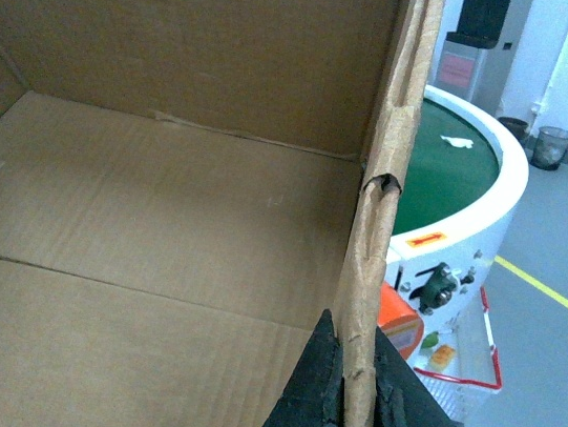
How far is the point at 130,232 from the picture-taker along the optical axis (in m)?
0.30

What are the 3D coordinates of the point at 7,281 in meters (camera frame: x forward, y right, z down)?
(0.282, -0.180, 0.044)

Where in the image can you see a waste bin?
(552,146)

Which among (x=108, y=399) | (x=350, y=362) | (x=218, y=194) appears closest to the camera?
(x=350, y=362)

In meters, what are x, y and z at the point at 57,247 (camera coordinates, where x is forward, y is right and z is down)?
(0.296, -0.156, 0.024)

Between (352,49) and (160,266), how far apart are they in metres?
0.19

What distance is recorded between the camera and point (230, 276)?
0.929 ft

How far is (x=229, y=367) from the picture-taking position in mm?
248

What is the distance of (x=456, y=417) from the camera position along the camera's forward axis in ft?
4.47

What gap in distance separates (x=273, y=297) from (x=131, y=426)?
108 mm

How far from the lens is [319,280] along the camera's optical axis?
280mm

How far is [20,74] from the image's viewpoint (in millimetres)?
356

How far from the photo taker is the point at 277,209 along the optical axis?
1.029ft

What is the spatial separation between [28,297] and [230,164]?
16.4cm

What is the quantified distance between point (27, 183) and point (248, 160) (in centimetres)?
16.6

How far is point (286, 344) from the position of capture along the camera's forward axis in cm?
25.4

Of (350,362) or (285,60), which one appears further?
(285,60)

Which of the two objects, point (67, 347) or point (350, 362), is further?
point (67, 347)
